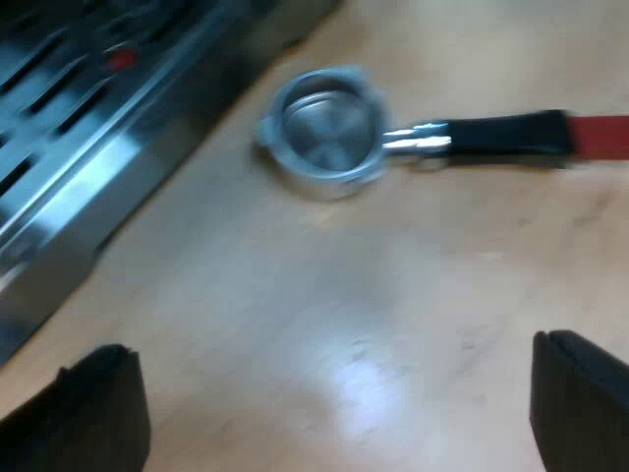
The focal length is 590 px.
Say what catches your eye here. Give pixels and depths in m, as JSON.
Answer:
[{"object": "espresso machine", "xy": [87, 148], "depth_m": 0.255}, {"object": "metal holder", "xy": [432, 138], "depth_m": 0.311}]

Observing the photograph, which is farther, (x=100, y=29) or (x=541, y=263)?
(x=541, y=263)

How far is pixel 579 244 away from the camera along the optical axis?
32.8 cm

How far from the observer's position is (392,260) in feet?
1.03

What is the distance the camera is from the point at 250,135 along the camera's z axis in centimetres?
32.7

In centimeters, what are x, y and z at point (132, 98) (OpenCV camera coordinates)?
(-8.4, -6.7, 26.5)

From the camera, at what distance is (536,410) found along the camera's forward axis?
0.12 metres

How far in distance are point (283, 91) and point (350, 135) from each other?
0.134 ft

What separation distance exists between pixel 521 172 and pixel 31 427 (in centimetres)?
30.4

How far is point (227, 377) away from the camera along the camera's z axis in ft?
0.95

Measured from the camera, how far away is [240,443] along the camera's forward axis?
283mm

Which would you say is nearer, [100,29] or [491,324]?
[100,29]

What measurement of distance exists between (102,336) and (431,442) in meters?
0.17

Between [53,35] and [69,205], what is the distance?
83 millimetres

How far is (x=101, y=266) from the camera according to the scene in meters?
0.30

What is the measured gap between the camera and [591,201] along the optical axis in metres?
0.34

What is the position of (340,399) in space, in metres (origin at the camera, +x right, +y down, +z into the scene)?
(0.009, 0.073, 0.293)
